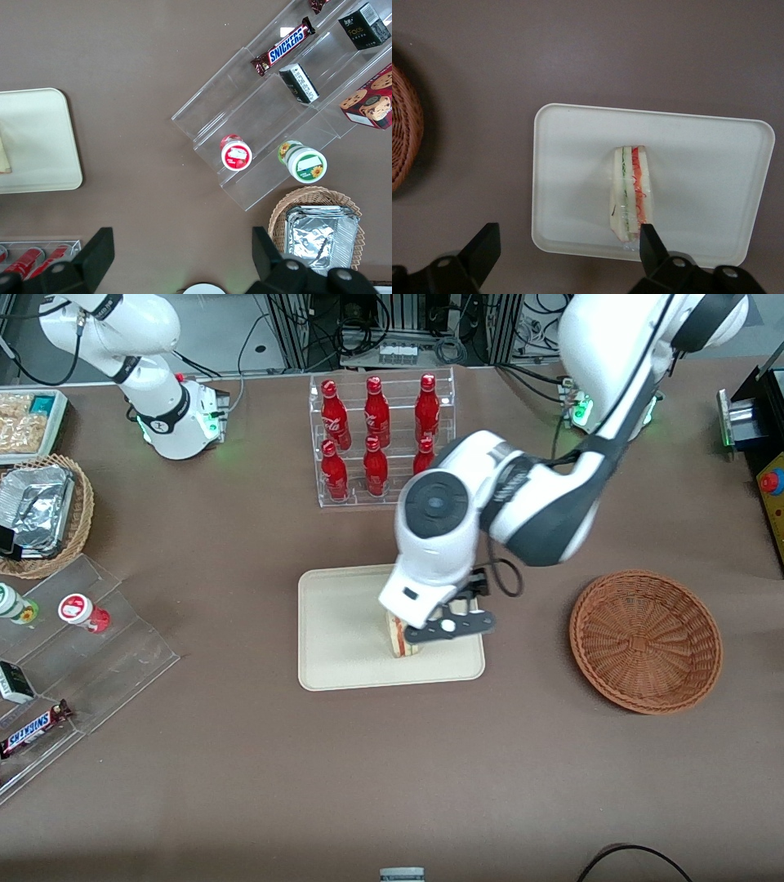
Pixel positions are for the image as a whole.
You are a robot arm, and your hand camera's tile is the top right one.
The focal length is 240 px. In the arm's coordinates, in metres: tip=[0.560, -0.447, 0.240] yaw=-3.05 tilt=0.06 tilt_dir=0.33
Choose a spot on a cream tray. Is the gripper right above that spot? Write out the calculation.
Cream tray: pixel (570, 160)
Spot straight below the gripper: (590, 155)
Error right in the picture ≈ -0.035 m
Error up in the picture ≈ -0.008 m
Picture right, in the arm's axes = (cos(yaw), sin(yaw)) = (cos(-3.05), sin(-3.05)) = (-0.996, -0.091)
Picture up, in the arm's axes = (-sin(yaw), cos(yaw)) = (0.091, -0.996)
Move = error right × picture right + error up × picture up = -0.035 × (-0.996, -0.091) + (-0.008) × (0.091, -0.996) = (0.034, 0.011) m
Target = tip + move = (0.560, -0.447) + (0.034, 0.011) = (0.594, -0.436) m
Length of the move = √(0.034² + 0.011²) = 0.036 m
Lined up (within 0.02 m)? 0.036 ≥ 0.02, so no
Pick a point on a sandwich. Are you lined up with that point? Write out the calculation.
Sandwich: pixel (630, 193)
Spot straight below the gripper: (590, 155)
Error right in the picture ≈ 0.060 m
Error up in the picture ≈ -0.043 m
Picture right, in the arm's axes = (cos(yaw), sin(yaw)) = (cos(-3.05), sin(-3.05)) = (-0.996, -0.091)
Picture up, in the arm's axes = (-sin(yaw), cos(yaw)) = (0.091, -0.996)
Move = error right × picture right + error up × picture up = 0.060 × (-0.996, -0.091) + (-0.043) × (0.091, -0.996) = (-0.064, 0.037) m
Target = tip + move = (0.560, -0.447) + (-0.064, 0.037) = (0.496, -0.410) m
Length of the move = √((-0.064)² + 0.037²) = 0.074 m
Lined up (within 0.02 m)? 0.074 ≥ 0.02, so no
